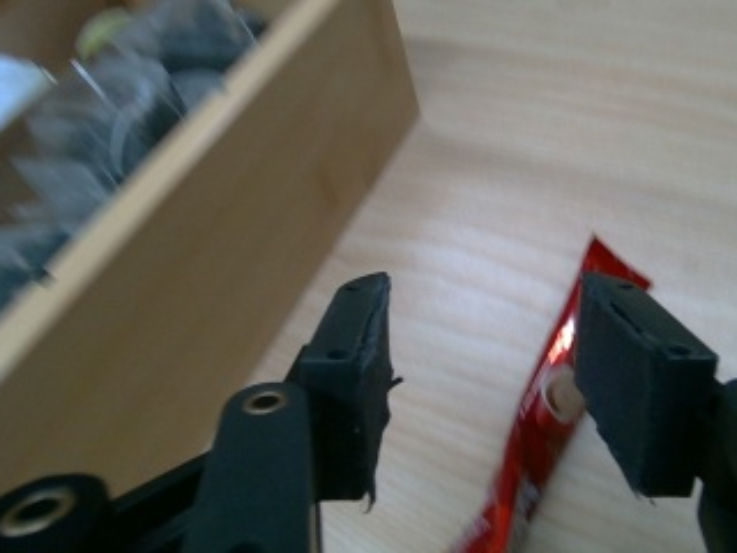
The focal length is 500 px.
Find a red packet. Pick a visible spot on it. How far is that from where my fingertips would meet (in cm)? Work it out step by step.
Where the fingertips would meet: at (481, 305), depth: about 11.2 cm
Red packet: at (549, 413), depth: about 14.7 cm
Forward = object depth - fingertip depth = 14.7 - 11.2 = 3.5 cm
Right of the fingertips: about 2.3 cm
Down from the fingertips: about 3.4 cm
Total distance = sqrt(forward^2 + right^2 + down^2) = sqrt(3.5^2 + 2.3^2 + 3.4^2) = 5.4 cm
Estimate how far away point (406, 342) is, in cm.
17.5
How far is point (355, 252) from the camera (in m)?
0.200
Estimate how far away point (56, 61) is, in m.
0.223
